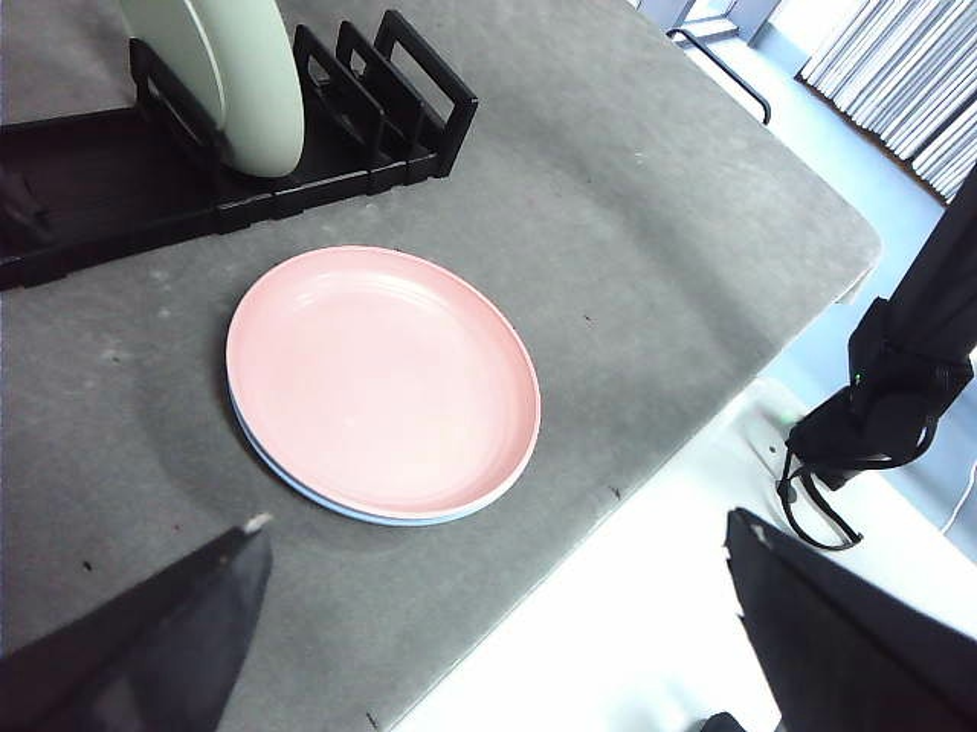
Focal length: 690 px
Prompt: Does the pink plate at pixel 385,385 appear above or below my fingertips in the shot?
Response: above

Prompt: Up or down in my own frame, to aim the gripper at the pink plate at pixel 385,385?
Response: down

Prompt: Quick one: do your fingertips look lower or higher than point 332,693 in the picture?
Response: higher

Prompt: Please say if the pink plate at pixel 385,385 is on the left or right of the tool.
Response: left

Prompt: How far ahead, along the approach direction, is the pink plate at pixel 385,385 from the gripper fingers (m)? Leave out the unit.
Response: 0.322

